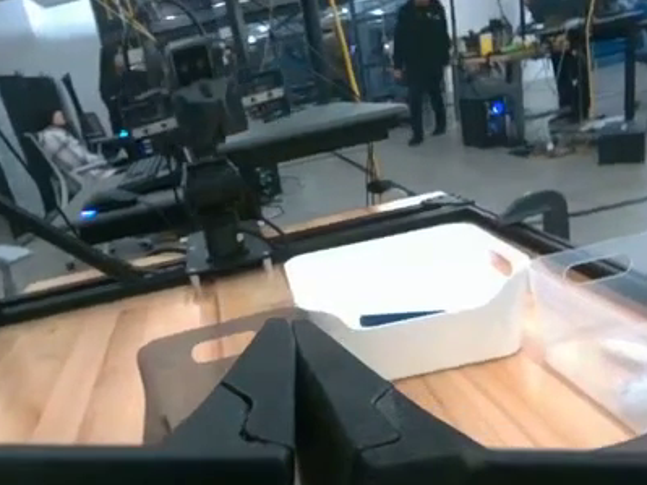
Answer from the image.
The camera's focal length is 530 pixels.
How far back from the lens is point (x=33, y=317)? 71 cm
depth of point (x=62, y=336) 64 cm
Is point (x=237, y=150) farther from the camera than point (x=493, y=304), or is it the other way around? point (x=237, y=150)
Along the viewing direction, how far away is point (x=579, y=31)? 464 cm
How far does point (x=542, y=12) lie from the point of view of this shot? 479 cm
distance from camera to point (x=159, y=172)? 118 cm
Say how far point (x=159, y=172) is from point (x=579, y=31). 452 cm
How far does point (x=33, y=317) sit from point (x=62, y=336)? 11 cm
